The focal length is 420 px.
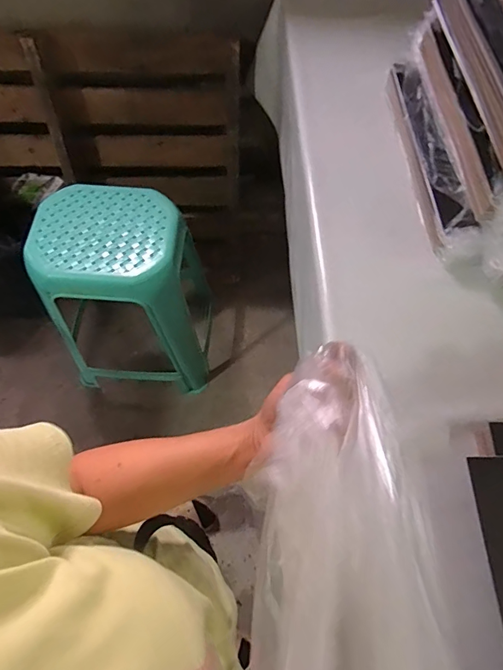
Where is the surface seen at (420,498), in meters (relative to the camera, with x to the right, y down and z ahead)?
(0.201, 0.194, 0.496)

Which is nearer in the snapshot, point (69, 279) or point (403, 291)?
point (403, 291)

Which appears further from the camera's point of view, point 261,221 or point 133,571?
point 261,221

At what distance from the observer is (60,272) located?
864 mm

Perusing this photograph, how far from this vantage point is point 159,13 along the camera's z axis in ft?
3.290

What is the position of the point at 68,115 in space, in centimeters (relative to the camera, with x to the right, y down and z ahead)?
(-49.9, -59.9, 113.4)

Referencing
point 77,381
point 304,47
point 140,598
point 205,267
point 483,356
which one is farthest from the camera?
point 205,267

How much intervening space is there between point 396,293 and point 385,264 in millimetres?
52

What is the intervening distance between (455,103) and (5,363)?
136.3 cm

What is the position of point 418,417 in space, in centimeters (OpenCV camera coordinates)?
(21.4, 10.6, 53.3)

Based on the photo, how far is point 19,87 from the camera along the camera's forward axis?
42.39 inches

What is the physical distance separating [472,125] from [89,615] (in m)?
0.687

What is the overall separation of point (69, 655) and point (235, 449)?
0.669ft

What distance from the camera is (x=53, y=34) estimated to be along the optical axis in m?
1.010

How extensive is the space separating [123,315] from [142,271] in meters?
0.605

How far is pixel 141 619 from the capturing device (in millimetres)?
223

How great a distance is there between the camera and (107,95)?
43.77 inches

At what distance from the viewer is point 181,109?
1.140m

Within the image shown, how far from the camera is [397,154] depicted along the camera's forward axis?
0.726 metres

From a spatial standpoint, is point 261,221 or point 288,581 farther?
point 261,221

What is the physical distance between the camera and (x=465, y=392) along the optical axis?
0.554 m

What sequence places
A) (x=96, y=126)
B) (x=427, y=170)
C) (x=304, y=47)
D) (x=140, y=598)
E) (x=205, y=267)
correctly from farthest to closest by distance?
(x=205, y=267) > (x=96, y=126) > (x=304, y=47) > (x=427, y=170) > (x=140, y=598)

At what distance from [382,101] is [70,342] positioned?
2.862ft
